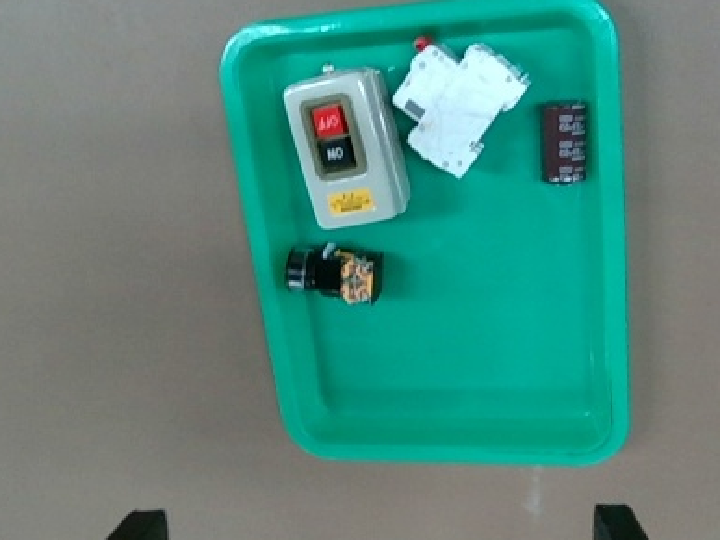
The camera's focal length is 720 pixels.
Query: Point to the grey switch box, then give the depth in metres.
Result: (347, 149), 0.461 m
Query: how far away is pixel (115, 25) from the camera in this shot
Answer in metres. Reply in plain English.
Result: The depth of pixel (115, 25) is 0.536 m.
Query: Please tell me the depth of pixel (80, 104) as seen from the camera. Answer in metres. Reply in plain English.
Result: Seen from the camera, pixel (80, 104) lies at a depth of 0.567 m.
